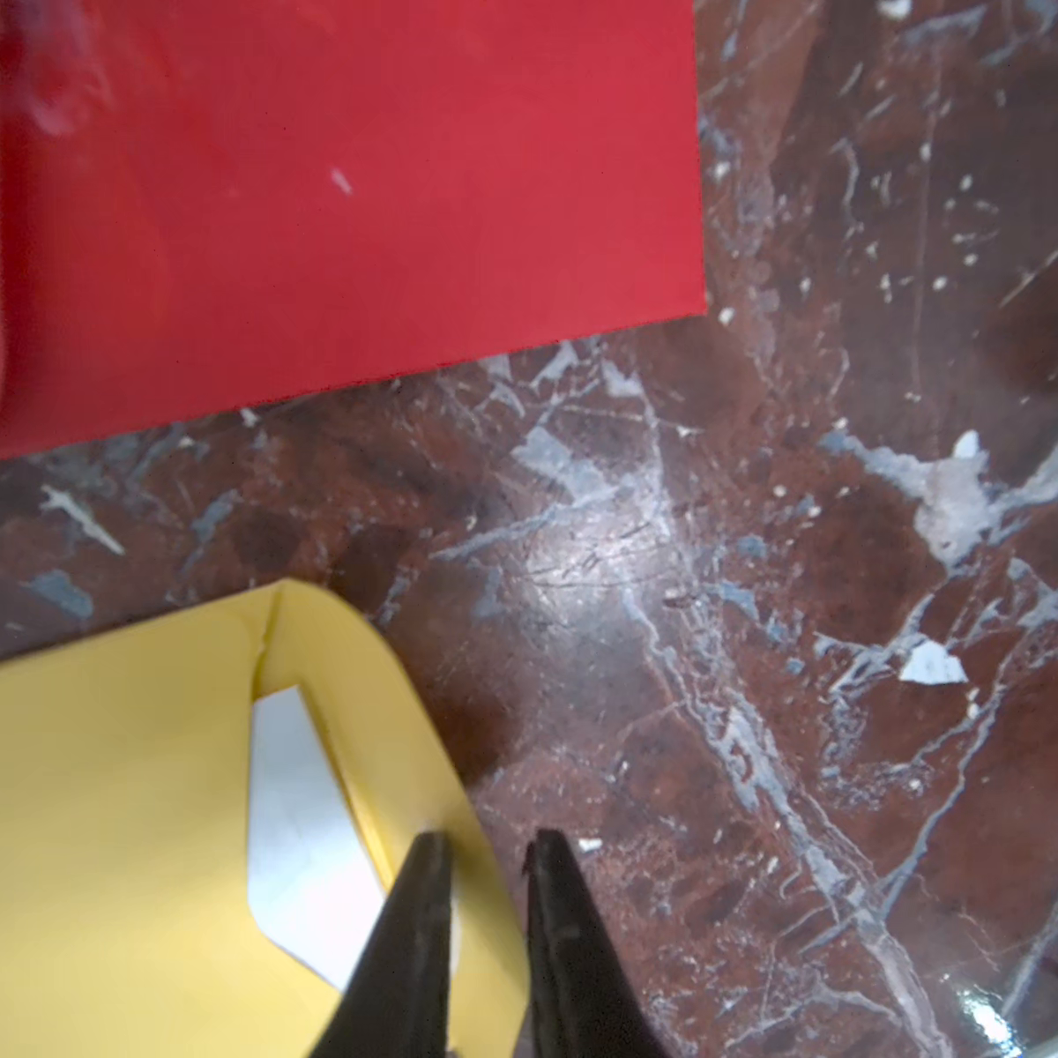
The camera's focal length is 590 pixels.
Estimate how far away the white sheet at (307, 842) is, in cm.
10.1
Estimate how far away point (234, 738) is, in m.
0.10
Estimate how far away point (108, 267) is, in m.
0.07
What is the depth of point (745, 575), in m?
0.11
